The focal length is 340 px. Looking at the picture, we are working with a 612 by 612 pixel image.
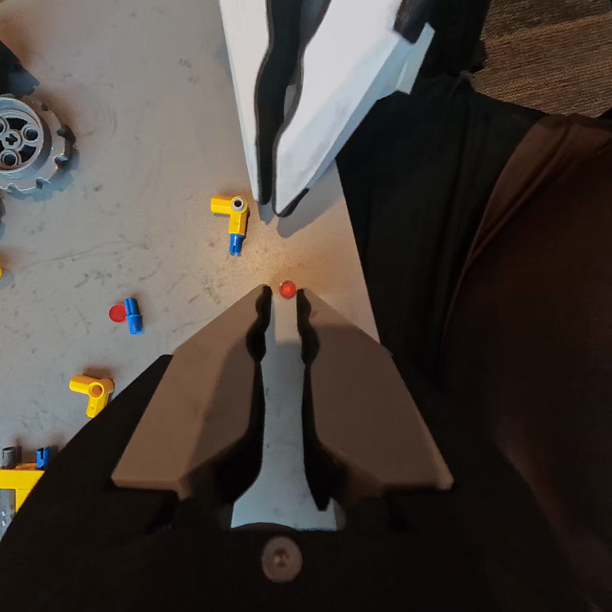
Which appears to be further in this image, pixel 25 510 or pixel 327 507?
pixel 327 507

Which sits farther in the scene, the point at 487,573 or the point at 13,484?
the point at 13,484

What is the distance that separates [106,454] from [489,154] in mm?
293

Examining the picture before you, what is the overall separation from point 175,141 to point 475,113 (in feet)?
0.728

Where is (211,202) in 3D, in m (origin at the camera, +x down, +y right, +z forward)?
(-0.044, -0.042, 0.147)

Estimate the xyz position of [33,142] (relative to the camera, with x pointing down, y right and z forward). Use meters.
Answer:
(-0.067, -0.113, 0.137)

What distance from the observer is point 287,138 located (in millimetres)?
113

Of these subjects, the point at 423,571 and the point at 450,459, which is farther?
the point at 450,459

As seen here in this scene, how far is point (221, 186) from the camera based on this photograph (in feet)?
0.508

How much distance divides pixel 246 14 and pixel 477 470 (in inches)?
5.39

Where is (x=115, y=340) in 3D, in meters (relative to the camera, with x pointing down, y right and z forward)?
(0.016, -0.087, 0.147)

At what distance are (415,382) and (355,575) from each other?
0.049m

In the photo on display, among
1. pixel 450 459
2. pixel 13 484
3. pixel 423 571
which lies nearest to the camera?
pixel 423 571

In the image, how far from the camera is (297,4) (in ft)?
0.368

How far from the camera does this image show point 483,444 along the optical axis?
0.072 metres

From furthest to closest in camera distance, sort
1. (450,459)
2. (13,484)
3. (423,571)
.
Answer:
(13,484) → (450,459) → (423,571)

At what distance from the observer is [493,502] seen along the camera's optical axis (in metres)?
0.061

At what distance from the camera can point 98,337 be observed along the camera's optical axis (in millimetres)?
147

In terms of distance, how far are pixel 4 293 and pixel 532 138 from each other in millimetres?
336

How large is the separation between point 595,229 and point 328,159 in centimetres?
14.3

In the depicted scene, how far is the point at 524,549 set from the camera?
55 millimetres

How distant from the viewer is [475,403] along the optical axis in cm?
21.1

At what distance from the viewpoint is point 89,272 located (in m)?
0.148
